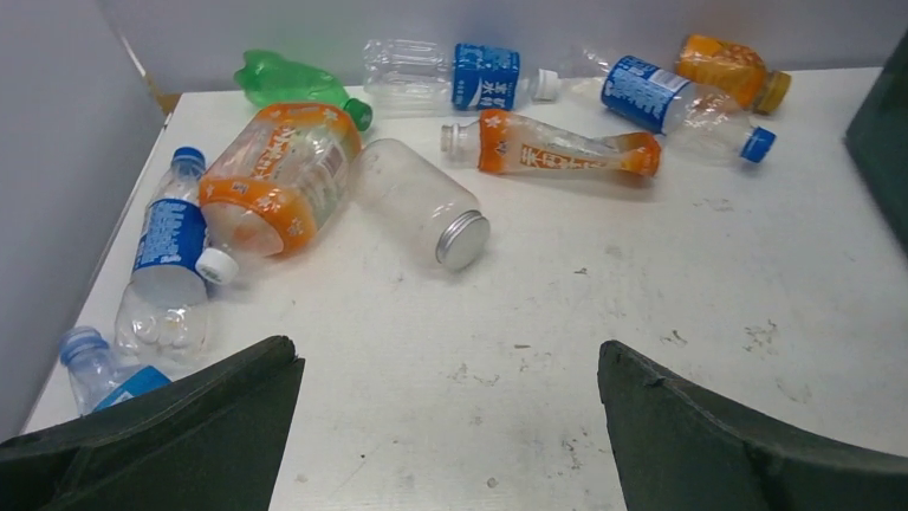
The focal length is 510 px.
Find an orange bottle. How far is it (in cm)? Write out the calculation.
Pixel: (721, 64)
Edges: (683, 44), (782, 97)
Apparent span = √((782 - 683)² + (97 - 44)²) = 112 px
Physical span ≈ 11.7 cm
Depth = focal length × physical span / apparent span = 510 × 11.7 / 112 = 53.3 cm
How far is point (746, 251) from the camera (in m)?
0.46
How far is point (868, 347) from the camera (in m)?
0.40
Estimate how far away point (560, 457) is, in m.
0.37
